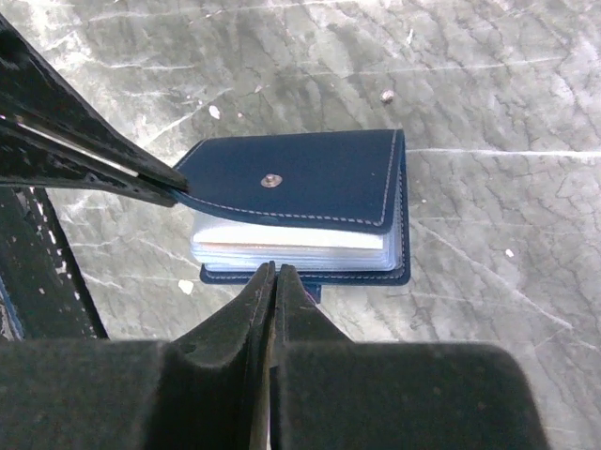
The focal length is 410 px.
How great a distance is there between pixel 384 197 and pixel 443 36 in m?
0.097

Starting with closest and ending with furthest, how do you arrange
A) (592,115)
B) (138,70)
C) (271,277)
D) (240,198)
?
1. (271,277)
2. (240,198)
3. (592,115)
4. (138,70)

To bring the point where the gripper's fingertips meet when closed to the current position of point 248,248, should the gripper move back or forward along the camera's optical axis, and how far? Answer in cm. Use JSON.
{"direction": "forward", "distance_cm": 3.6}

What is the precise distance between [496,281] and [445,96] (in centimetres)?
9.6

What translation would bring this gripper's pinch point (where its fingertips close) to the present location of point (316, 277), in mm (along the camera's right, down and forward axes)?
(16, 6, 34)

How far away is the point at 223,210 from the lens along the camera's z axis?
0.526 feet

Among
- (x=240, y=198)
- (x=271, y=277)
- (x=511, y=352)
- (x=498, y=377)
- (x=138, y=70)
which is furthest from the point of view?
(x=138, y=70)

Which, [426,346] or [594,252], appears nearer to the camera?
[426,346]

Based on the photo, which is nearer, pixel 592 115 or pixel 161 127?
pixel 592 115

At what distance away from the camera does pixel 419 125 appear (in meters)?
0.203

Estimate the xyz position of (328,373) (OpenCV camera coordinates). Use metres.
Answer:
(0.002, 0.012, 0.032)

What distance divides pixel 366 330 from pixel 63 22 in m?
0.258

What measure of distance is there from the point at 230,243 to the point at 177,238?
7.5cm

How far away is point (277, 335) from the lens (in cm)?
8.3

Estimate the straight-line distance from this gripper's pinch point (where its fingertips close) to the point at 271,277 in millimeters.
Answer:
23

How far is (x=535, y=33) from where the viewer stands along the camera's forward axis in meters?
0.184

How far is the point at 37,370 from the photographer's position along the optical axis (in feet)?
0.103

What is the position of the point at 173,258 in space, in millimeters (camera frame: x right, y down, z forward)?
(-79, 21, 250)

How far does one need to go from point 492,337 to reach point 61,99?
0.703 ft

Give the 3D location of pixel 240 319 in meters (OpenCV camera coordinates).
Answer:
(-0.013, 0.021, 0.092)

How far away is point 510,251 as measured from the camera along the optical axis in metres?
0.202

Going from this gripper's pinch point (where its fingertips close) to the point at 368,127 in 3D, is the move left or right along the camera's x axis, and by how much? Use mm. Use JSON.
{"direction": "right", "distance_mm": 43}

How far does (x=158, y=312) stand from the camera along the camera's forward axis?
0.852 ft

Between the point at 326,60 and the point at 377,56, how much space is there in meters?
0.026

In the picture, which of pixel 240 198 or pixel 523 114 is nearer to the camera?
pixel 240 198

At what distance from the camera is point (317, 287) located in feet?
0.642

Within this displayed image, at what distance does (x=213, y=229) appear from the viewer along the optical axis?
18.6 centimetres
